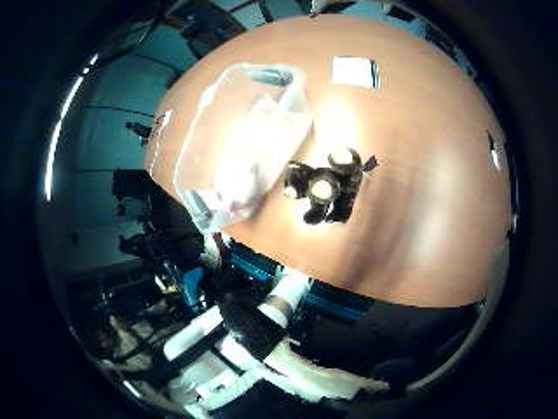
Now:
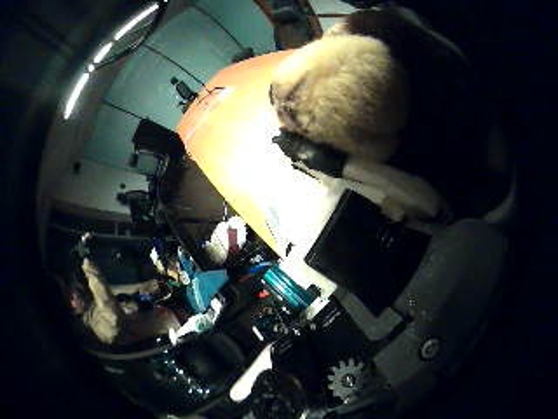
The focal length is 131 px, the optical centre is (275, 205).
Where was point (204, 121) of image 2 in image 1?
[159, 149]
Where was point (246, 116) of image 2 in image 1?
[182, 131]
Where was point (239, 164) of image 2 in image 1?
hidden
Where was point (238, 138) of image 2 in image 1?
[180, 152]
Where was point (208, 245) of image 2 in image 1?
[203, 256]
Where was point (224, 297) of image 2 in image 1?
[203, 290]
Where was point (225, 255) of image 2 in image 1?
[219, 261]
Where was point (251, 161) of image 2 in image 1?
hidden
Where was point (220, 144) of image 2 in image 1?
[171, 163]
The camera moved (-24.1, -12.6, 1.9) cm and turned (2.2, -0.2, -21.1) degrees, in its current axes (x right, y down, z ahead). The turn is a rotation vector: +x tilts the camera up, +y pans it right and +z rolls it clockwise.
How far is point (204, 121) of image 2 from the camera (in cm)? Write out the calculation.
Same point in image 1: (159, 149)
Lens distortion: too large to triangulate
Depth: about 98.0 cm
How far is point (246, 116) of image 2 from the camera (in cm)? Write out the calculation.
Same point in image 1: (182, 131)
Lens distortion: too large to triangulate
Depth: about 71.7 cm
